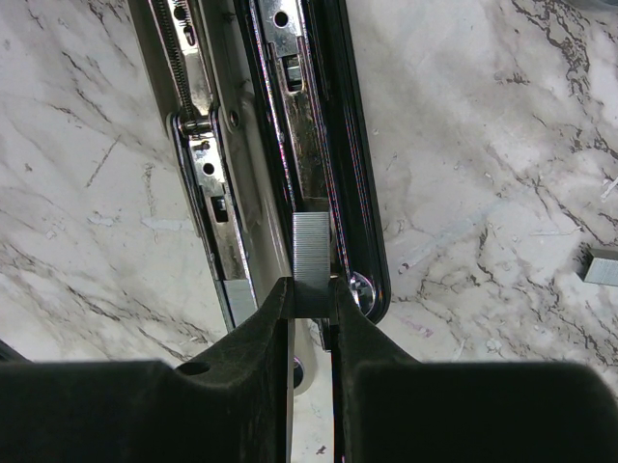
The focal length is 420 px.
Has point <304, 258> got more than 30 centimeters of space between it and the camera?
Nope
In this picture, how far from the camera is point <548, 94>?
14.7 centimeters
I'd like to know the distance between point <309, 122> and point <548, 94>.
8.9 centimeters
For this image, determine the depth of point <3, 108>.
18.3 centimeters
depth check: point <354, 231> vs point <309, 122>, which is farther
Point <354, 231>
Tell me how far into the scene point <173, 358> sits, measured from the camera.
23.2 centimeters
